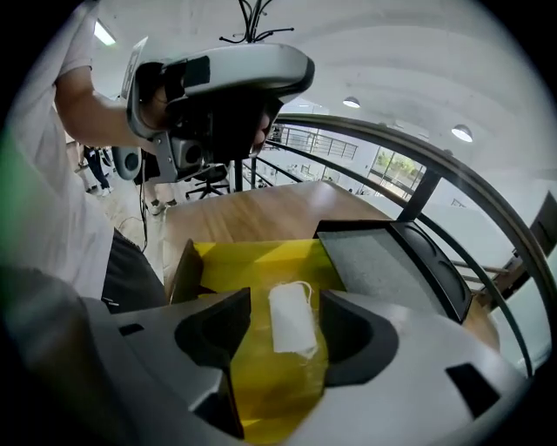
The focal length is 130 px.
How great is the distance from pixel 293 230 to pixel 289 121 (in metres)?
0.860

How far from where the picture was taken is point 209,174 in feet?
4.486

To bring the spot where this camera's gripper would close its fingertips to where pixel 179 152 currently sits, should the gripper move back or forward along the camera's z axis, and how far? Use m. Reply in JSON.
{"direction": "back", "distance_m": 0.023}

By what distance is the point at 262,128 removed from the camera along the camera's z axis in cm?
10.0

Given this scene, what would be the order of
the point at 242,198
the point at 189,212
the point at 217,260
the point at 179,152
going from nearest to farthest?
the point at 179,152 → the point at 217,260 → the point at 189,212 → the point at 242,198

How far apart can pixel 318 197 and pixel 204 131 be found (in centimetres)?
37.9

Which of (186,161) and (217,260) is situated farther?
(217,260)

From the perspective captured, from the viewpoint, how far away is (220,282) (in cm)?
16.8

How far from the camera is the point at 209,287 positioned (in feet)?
0.528

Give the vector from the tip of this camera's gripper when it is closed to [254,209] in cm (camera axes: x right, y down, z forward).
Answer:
(-5.8, -9.4, 22.0)

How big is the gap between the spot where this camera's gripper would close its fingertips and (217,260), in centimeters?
11.6

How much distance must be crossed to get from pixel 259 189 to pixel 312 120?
0.566 meters

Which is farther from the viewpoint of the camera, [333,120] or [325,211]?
[333,120]

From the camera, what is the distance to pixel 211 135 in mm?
95

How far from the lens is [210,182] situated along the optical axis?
1.459 metres

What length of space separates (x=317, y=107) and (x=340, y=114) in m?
1.237

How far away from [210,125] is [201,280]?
0.190 metres

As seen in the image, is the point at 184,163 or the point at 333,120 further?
the point at 333,120

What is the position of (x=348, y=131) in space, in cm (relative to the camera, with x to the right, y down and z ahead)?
(31.2, -43.3, 48.4)

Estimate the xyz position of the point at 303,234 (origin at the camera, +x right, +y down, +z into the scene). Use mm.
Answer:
(51, 20, 284)

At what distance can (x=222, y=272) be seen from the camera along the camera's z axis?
17.9cm

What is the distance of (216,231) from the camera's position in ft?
0.838

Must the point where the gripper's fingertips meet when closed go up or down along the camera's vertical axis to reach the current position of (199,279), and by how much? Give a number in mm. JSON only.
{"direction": "down", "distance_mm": 23}

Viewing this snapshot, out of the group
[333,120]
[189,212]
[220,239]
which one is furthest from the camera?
[333,120]

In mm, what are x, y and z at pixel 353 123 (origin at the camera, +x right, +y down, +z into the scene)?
(325, -454, 449)

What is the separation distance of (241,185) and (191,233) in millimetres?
687

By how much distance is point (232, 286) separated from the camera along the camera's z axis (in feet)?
0.545
